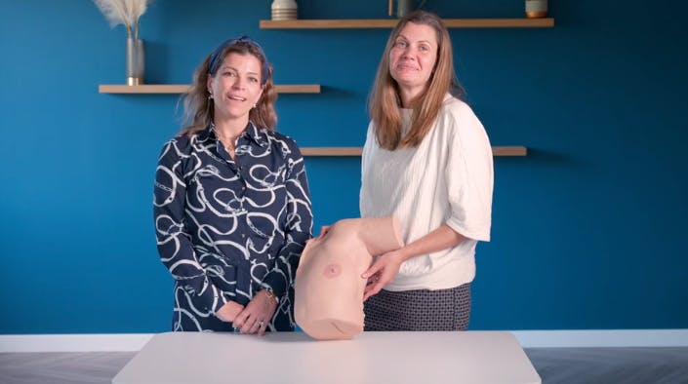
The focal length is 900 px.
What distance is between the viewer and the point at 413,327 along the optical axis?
210cm

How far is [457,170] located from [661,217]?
2817 millimetres

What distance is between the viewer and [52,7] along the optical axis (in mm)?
4453

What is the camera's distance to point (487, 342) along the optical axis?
1873mm

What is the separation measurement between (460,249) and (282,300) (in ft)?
1.44

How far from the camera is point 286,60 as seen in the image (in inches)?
175

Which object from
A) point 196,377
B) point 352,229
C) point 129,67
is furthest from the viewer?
point 129,67

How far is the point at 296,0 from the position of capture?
4449 mm

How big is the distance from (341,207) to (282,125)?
51cm

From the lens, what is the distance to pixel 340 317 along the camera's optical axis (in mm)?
1819

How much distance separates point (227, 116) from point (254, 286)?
420 millimetres

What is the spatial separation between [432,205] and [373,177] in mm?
179

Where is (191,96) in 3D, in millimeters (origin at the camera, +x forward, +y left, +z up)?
(2287, 388, 243)

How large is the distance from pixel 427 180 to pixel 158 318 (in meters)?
2.79

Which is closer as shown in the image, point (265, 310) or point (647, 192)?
point (265, 310)

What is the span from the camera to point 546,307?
14.9 feet

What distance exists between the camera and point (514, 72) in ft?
14.6

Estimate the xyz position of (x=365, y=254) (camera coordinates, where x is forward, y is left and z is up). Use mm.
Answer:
(1923, -46, -135)

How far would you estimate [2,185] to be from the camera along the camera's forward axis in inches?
177

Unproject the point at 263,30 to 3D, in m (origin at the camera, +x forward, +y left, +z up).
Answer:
(4.45, 0.40, 0.80)

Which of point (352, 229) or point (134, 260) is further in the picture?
point (134, 260)

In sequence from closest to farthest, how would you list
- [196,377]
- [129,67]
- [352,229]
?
1. [196,377]
2. [352,229]
3. [129,67]

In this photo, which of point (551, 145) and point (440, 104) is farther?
point (551, 145)
